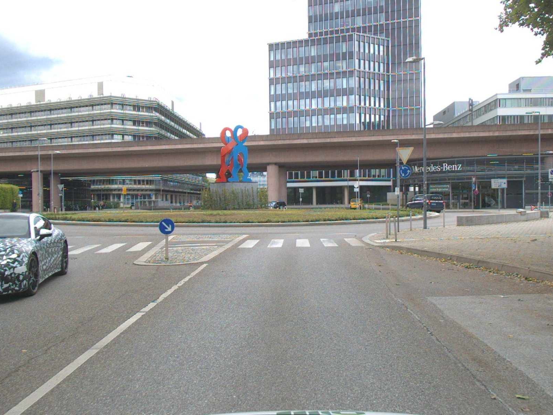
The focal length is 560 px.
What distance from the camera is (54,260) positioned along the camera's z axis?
1146 cm

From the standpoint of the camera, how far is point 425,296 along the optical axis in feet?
30.0

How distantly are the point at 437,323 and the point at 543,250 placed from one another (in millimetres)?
8144

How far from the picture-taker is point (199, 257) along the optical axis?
15000mm

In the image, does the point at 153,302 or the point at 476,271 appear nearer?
the point at 153,302

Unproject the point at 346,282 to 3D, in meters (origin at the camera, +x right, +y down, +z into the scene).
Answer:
(1.36, 1.38, 10.85)

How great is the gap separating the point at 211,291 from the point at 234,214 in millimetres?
30269

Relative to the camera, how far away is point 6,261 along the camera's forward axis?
9.50 meters

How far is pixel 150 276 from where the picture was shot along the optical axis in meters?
11.6

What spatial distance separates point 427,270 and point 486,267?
1.34m

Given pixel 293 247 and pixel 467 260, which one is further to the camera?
pixel 293 247

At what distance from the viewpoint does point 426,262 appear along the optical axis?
45.5 ft

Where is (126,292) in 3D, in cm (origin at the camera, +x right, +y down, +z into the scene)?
(-255, 137, 957)

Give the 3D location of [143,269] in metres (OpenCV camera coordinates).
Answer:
(-3.11, 1.38, 13.13)

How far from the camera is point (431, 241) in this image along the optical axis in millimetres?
19192

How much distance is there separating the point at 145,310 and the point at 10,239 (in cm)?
405

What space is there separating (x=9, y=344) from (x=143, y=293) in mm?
3355

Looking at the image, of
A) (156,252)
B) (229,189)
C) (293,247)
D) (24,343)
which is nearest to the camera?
(24,343)

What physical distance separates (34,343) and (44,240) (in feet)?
17.0

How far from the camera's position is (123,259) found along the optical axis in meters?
15.7

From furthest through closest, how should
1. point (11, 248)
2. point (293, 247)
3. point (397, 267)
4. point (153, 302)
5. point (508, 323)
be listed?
point (293, 247), point (397, 267), point (11, 248), point (153, 302), point (508, 323)

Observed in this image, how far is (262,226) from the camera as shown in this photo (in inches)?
1333

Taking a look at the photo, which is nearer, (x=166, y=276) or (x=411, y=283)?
(x=411, y=283)
